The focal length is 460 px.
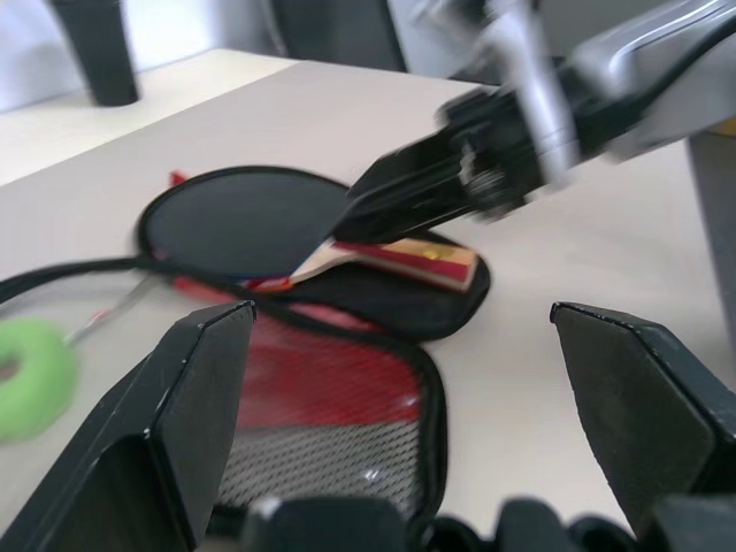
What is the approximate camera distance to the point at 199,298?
0.979 ft

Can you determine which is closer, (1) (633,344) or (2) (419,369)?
(1) (633,344)

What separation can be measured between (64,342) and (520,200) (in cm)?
26.3

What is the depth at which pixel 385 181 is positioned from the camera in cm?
21.8

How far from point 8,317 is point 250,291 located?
15.8 centimetres

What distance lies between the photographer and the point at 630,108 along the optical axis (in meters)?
0.192

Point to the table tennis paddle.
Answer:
(247,222)

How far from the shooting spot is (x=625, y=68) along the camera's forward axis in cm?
19.0

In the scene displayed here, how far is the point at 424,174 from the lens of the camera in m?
0.206

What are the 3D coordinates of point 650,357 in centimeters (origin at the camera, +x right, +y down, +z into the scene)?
(4.4, 1.3, 7.0)

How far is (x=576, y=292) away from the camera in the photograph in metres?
0.306

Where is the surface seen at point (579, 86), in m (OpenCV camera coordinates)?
(0.091, -0.083, 0.195)

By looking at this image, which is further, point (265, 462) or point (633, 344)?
point (265, 462)

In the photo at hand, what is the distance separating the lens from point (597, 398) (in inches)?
3.37

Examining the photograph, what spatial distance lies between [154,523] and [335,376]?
0.182 metres

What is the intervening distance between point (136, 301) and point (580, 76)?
0.288m

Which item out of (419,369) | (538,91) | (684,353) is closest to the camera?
(684,353)

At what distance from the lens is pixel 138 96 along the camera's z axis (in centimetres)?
68.8
